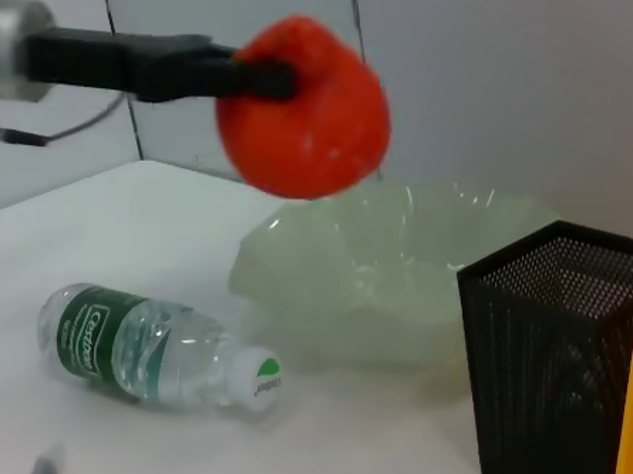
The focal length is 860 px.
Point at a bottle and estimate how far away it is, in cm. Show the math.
Pixel: (168, 355)
Endpoints: (148, 401), (170, 304)
Span in the image = √((170 − 148)² + (401 − 304)²) = 99 px
Physical span ≈ 5.9 cm
Depth = focal length × physical span ÷ span in the image = 860 × 5.9 ÷ 99 = 51.3 cm
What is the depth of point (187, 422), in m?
0.515
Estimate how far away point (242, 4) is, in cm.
82.9
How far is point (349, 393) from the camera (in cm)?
51.3
